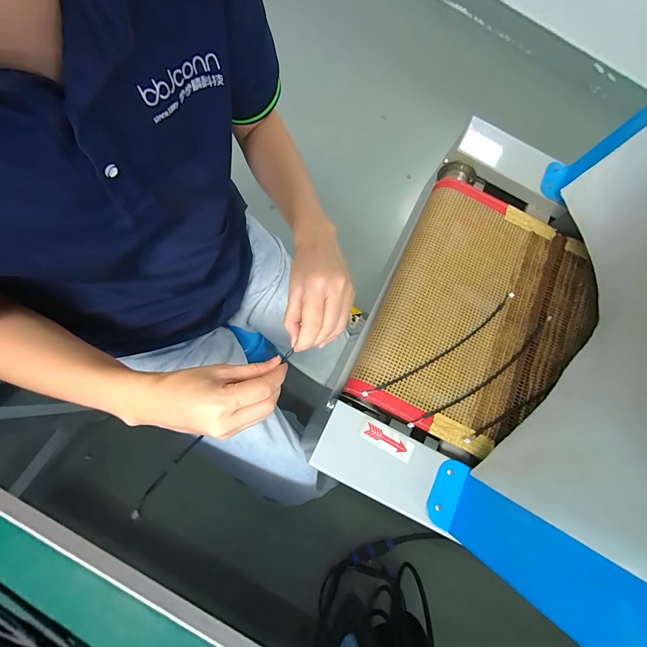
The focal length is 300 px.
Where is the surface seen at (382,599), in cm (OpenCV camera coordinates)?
(16.2, 75.2, 81.2)

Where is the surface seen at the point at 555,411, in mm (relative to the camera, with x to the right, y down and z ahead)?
(271, 103, 348)

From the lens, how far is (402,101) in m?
2.097

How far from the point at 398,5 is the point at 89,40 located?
240.5 centimetres

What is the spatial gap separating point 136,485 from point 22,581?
2.584 feet

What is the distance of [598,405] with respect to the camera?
30.4cm

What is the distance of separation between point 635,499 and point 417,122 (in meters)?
2.520

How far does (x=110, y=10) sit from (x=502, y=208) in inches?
20.96

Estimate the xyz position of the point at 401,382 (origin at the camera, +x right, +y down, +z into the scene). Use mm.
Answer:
(106, 79, 402)

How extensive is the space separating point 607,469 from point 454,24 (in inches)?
92.78

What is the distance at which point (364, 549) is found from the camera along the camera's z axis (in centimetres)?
89.1

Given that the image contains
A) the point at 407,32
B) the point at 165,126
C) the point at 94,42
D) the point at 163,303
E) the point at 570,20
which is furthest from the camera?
the point at 407,32

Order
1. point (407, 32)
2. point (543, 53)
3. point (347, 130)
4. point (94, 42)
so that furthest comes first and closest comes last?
point (347, 130) → point (407, 32) → point (543, 53) → point (94, 42)

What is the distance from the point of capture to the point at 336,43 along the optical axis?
203.6 cm

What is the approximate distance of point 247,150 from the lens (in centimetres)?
37.4

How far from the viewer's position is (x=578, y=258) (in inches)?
18.98

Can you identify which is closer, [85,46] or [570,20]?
[85,46]

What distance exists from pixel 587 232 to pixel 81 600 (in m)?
0.685

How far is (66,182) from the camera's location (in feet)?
0.714

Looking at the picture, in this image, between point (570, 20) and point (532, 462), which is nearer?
point (532, 462)

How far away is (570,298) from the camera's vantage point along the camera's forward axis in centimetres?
46.7

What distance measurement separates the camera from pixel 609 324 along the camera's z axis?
36.2 cm

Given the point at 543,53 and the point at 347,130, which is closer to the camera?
the point at 543,53
